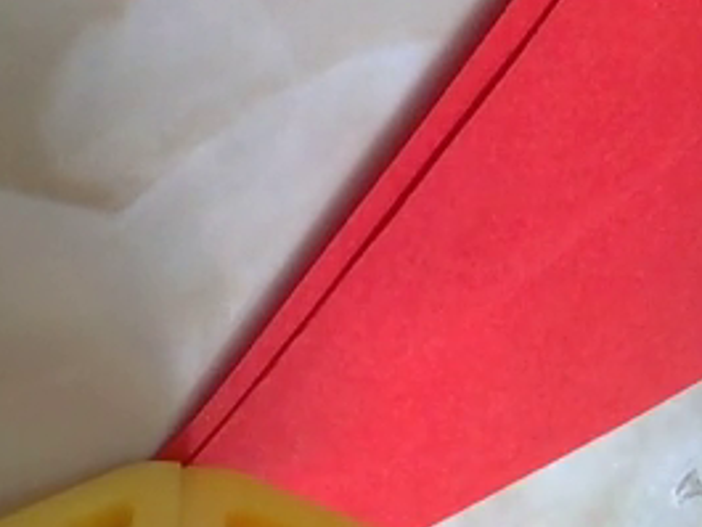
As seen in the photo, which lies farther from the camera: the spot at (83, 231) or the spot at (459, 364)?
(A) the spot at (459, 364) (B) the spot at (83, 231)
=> (A)
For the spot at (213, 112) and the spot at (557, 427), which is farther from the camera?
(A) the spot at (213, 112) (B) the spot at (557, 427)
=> (B)
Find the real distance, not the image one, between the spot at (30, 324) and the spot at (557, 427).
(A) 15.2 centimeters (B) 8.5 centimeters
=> (B)
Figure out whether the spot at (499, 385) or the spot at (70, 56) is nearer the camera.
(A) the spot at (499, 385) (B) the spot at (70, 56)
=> (B)
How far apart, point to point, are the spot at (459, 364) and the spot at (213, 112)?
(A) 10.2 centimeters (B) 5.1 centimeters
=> (B)
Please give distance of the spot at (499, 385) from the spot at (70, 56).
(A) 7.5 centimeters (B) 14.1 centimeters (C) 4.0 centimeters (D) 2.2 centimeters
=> (A)
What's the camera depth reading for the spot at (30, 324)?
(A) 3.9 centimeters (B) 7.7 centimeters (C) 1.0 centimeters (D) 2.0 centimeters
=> (B)
